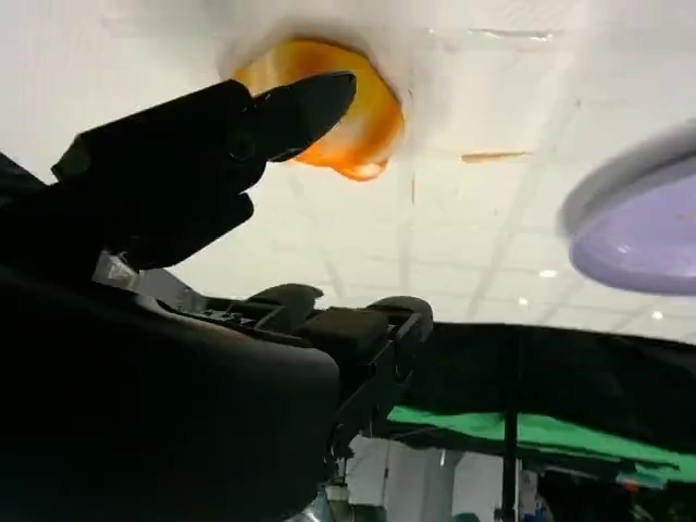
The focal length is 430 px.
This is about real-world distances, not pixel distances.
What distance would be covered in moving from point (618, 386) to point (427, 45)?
0.87 metres

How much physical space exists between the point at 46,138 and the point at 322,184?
0.737 feet

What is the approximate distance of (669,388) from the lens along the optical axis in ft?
2.70

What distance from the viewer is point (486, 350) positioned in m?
0.90

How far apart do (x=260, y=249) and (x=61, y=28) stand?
0.28m

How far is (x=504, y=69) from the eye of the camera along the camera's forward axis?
0.692 feet

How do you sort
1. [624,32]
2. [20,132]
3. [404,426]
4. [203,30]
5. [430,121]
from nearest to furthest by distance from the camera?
[624,32]
[203,30]
[430,121]
[20,132]
[404,426]

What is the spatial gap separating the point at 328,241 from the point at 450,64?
0.24 m

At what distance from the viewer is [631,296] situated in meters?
0.44

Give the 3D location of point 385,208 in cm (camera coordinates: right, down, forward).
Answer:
(3.0, -4.7, 35.3)

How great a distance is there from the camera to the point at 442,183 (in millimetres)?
307

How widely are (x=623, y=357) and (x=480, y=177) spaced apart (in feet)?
2.48

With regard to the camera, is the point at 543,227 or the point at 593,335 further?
the point at 593,335

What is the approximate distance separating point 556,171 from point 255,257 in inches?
13.61

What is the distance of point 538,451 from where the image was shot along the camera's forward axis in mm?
1149

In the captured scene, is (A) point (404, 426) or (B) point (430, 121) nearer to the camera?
(B) point (430, 121)

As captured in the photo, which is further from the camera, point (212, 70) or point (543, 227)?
point (543, 227)

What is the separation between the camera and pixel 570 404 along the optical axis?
83.3 centimetres

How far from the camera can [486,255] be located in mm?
406

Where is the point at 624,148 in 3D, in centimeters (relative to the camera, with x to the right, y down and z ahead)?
(16.1, -6.8, 24.6)

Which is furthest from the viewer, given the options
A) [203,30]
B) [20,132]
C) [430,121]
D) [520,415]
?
[520,415]

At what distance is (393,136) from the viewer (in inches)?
9.39

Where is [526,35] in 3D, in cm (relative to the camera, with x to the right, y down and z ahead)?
(8.1, -10.5, 19.3)
